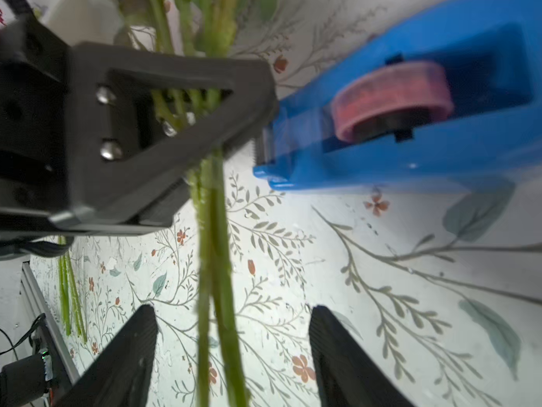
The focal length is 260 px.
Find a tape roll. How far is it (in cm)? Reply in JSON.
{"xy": [391, 98], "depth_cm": 8.4}
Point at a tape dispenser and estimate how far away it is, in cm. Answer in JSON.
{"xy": [448, 147], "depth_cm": 8.1}
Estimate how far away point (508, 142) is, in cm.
7.2
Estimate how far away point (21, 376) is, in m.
0.417
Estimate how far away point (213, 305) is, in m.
0.109
